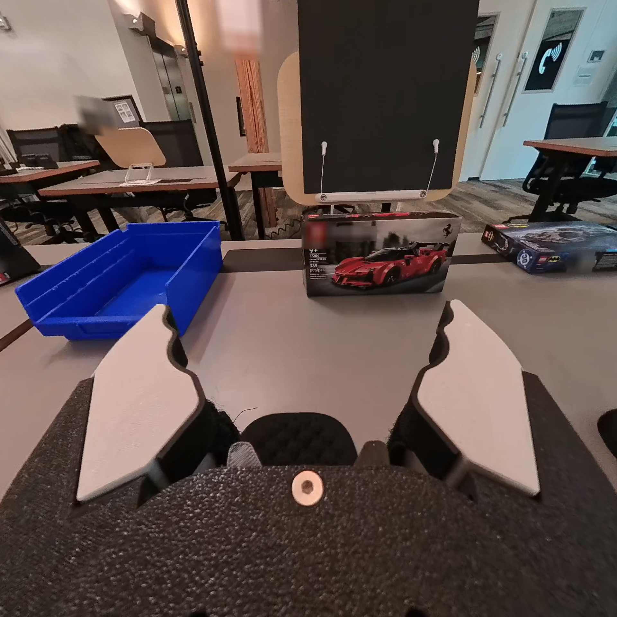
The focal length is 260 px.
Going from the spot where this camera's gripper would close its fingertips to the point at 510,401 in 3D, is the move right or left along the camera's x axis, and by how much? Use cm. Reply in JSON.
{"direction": "right", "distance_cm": 5.4}

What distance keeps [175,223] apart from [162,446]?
62.2cm

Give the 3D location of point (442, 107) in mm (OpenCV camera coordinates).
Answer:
(235, -351, 453)

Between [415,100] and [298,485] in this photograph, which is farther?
[415,100]

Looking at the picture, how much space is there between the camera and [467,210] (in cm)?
319.0

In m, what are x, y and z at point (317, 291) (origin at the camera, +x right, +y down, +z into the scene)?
(0.016, -0.032, 0.497)

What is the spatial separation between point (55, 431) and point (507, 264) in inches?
29.57

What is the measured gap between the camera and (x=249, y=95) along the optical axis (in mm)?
2215

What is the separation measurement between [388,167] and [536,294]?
0.368 m

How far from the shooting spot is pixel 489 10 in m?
3.301

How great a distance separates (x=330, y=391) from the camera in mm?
329

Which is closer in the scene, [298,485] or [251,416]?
[298,485]

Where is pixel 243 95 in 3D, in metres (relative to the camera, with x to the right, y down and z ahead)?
(-0.555, -1.822, 2.219)

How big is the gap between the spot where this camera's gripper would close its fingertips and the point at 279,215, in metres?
3.321

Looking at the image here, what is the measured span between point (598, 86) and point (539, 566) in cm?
648.4

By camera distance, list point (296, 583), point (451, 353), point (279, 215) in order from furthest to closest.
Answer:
point (279, 215)
point (451, 353)
point (296, 583)

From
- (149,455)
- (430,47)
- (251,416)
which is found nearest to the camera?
(149,455)

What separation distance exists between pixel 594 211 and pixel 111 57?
20.655ft

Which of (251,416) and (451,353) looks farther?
(251,416)

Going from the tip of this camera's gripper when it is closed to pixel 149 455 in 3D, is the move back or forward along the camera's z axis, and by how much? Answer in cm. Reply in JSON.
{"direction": "back", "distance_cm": 8.5}

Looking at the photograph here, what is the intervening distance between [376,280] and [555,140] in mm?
2796

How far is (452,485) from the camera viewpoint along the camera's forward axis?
6.1cm

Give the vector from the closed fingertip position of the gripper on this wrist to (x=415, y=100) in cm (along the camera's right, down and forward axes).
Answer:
(18.5, -35.2, 30.3)

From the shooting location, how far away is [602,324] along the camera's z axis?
1.364 ft

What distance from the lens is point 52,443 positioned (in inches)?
2.46

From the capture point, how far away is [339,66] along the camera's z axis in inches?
16.93

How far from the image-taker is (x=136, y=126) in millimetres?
2395
